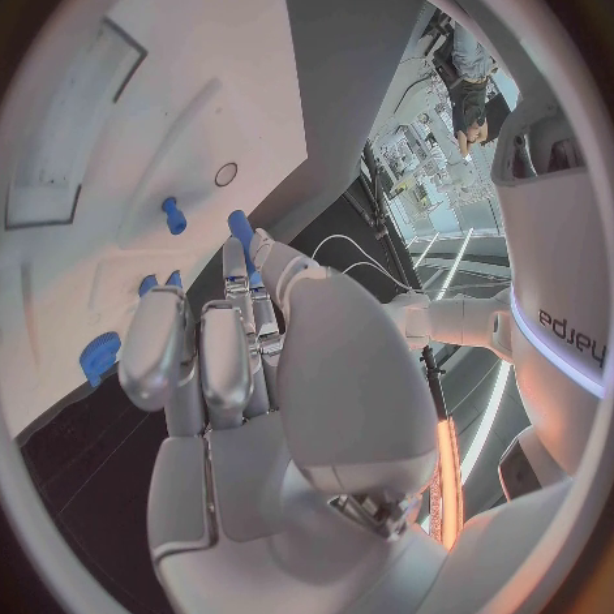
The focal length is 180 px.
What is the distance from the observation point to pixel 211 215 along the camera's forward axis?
150 mm

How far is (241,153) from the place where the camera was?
115 mm

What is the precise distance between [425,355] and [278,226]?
0.645 metres

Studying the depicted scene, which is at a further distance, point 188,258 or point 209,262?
point 209,262

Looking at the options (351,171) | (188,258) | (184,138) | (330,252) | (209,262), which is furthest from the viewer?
(330,252)

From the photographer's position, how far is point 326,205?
0.553 meters

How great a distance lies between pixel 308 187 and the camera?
0.986 ft

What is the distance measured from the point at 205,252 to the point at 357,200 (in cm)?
63.8

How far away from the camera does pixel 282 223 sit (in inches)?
14.70

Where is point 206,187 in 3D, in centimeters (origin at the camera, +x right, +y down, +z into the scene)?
(-8.0, -7.7, 11.4)

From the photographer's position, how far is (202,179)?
104 millimetres

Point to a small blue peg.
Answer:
(239, 231)

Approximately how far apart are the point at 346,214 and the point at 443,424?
0.723 m

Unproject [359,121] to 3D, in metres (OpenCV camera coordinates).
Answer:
(0.080, -0.221, 0.202)

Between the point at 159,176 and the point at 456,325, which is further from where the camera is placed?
the point at 456,325

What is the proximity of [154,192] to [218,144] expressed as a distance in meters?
0.050

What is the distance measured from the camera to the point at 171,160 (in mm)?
71

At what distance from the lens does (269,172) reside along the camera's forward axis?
16.9cm
